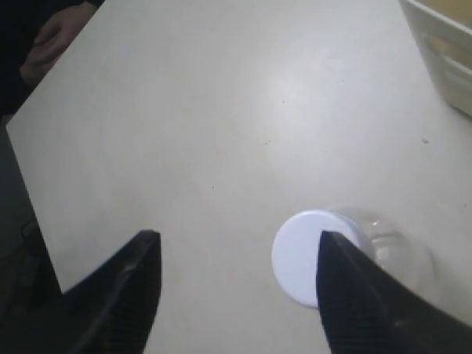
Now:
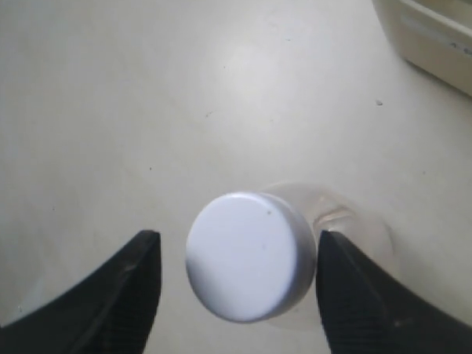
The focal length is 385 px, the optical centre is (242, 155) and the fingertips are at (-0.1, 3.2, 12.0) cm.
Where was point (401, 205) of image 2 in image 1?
[443, 233]
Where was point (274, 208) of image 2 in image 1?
[345, 224]
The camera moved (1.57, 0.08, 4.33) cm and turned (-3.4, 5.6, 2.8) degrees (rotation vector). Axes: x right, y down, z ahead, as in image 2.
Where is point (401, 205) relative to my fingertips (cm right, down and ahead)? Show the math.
Same point in image 1: (443, 233)
Lens distortion: small
Corrected for the turn = (443, 233) rotated by (3.4, -5.6, -2.8) degrees = (399, 198)
Shift in y = 198 - 205 = -7 px, too small to triangulate
Depth ≈ 24.0 cm
Right of the camera = (x - centre x) × depth / focal length = (401 - 242) × 24.0 / 385 = 9.9 cm
Down from the camera = (y - centre y) × depth / focal length = (205 - 155) × 24.0 / 385 = 3.1 cm
Offset = (right, down, depth) - fingertips = (9.9, 3.1, 24.0) - (-0.1, 3.2, 12.0) = (10.0, -0.1, 12.0) cm
Between the fingers? no
